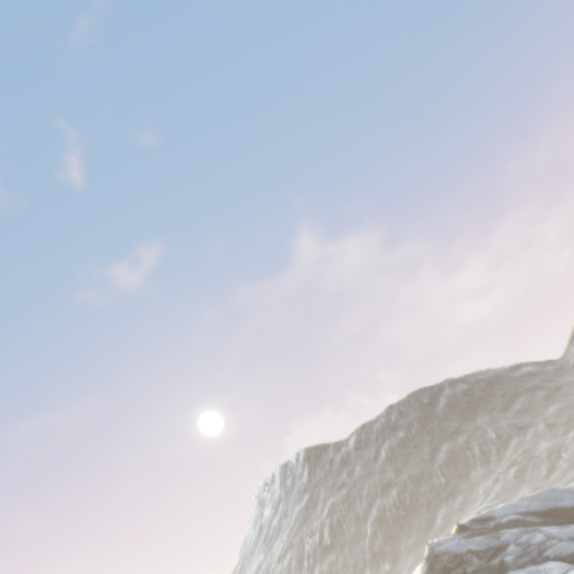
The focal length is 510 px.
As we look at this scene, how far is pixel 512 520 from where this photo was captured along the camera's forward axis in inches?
1423

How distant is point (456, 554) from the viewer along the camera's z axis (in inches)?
1364

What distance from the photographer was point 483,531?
36.6 metres

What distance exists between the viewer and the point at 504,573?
1264 inches

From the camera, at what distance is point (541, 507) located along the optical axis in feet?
120

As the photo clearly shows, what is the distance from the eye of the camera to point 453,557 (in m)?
34.8

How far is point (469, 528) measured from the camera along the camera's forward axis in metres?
37.3

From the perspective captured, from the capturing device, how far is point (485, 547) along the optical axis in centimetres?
3398
